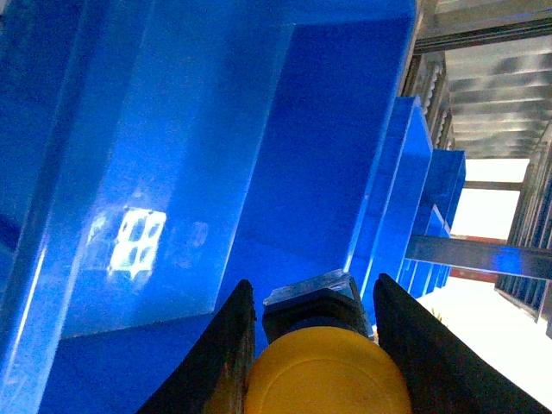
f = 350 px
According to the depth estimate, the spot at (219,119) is 39.2 cm from the camera.
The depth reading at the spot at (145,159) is 32.5 cm.
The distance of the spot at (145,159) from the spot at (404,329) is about 30.1 cm.
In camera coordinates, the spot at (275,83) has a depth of 46.4 cm.
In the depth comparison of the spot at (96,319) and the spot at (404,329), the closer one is the spot at (404,329).
